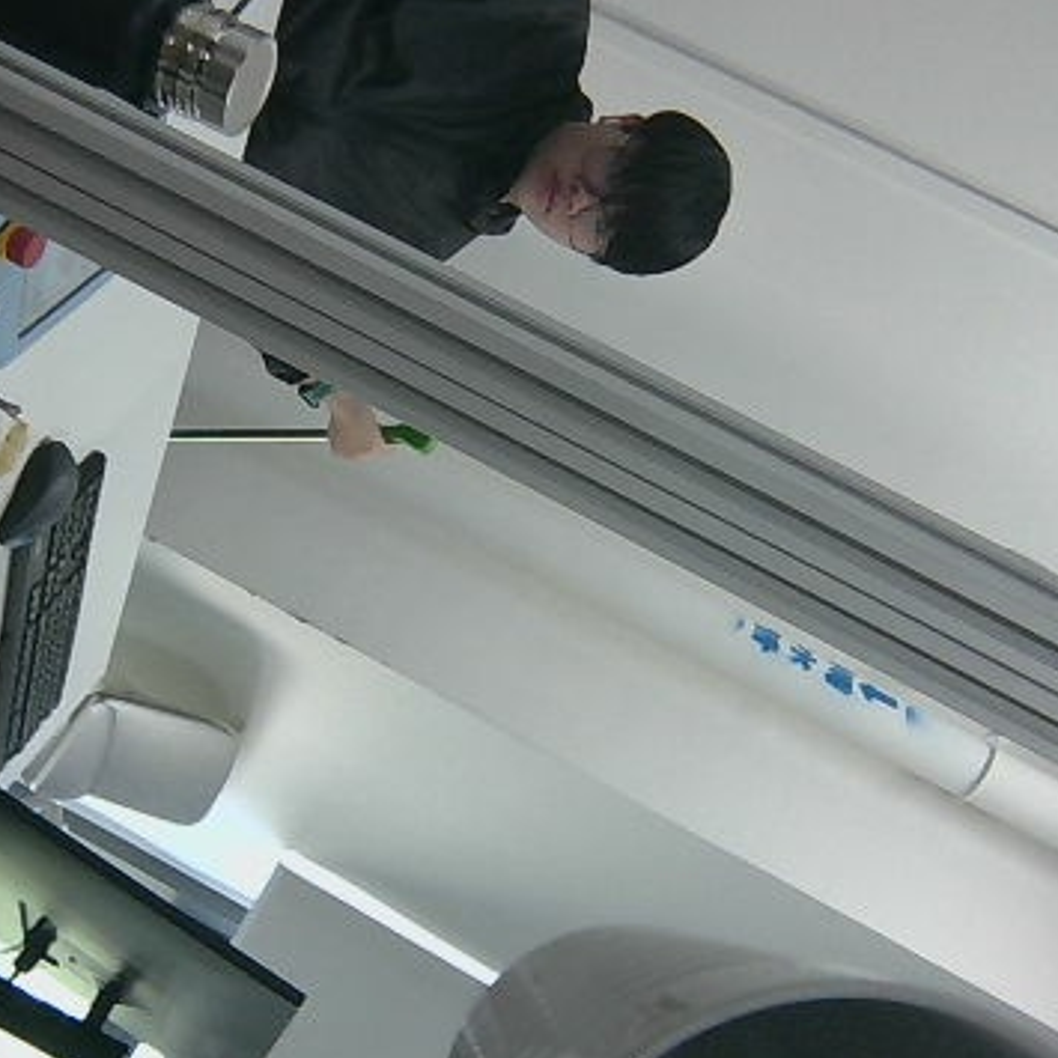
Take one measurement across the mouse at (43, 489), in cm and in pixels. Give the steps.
Physical size ≈ 10.3 cm
Opposite edges: (15, 547), (64, 448)
Apparent size = √((64 - 15)² + (547 - 448)²) = 110 px
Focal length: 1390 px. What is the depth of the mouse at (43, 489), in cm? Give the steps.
Distance = focal length · physical size / apparent size = 1390 · 10.3 / 110 = 130.2 cm
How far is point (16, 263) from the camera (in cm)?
91.0
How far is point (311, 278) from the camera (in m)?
0.549
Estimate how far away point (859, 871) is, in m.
2.475
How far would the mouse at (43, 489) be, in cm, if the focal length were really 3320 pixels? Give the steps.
Distance = focal length · physical size / apparent size = 3320 · 10.3 / 110 = 310.9 cm
